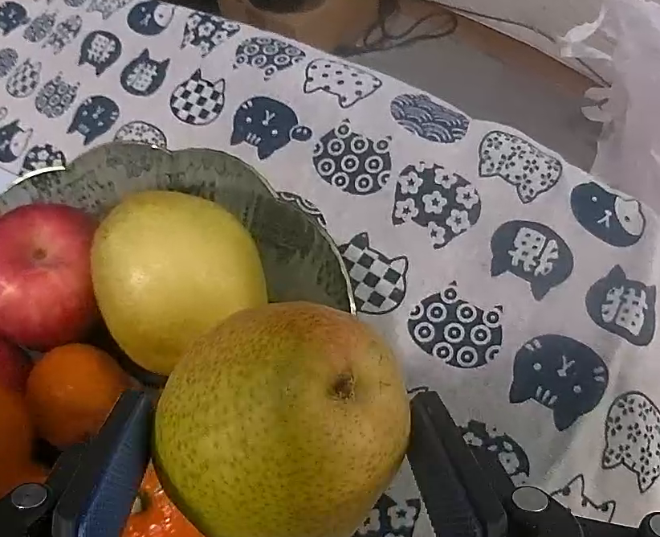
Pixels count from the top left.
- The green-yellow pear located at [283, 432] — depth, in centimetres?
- Close to 8.3 centimetres.
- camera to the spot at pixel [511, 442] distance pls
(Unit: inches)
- Close to 6.8 inches.
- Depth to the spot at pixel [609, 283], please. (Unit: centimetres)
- Around 19.3 centimetres.
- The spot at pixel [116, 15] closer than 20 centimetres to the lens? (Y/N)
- N
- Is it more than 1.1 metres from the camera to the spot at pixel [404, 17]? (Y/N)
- N
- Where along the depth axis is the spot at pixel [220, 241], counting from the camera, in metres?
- Roughly 0.180 metres.
